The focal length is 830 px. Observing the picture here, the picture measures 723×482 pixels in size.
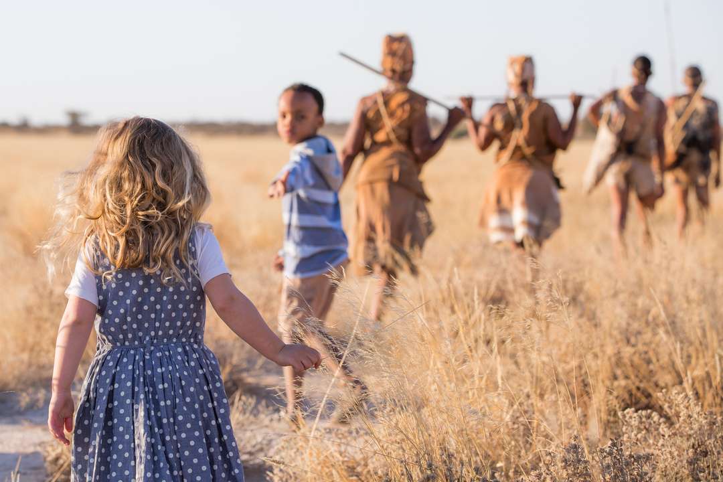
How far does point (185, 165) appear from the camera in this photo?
8.04ft

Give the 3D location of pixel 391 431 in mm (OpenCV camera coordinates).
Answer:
(101, 630, 2736)

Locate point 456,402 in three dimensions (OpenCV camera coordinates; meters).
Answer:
(0.31, 0.53, 2.72)

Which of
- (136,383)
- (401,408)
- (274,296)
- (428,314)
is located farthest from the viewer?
(274,296)

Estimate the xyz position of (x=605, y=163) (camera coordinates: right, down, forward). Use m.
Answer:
(2.12, -0.68, 7.19)

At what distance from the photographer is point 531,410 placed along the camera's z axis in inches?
131

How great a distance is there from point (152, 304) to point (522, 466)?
59.2 inches

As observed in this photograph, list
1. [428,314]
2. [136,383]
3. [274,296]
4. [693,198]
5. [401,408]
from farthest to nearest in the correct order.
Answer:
[693,198]
[274,296]
[428,314]
[401,408]
[136,383]

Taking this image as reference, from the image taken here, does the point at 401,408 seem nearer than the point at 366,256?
Yes

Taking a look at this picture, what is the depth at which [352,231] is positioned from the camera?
17.1 ft

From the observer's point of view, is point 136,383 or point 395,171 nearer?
point 136,383

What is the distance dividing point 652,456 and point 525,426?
57 centimetres

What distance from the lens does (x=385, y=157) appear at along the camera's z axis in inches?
198

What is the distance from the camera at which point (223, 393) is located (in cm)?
249

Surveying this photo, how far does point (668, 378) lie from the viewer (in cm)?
390

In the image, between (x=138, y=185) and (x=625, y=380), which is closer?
(x=138, y=185)

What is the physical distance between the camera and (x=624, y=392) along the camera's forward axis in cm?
400

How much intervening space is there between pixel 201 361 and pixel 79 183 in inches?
25.4

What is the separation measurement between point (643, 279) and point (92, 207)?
3483mm

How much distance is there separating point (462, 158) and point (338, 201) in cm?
2986

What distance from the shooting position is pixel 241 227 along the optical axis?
386 inches

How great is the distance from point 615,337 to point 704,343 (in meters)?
0.42

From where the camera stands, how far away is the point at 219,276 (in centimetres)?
244
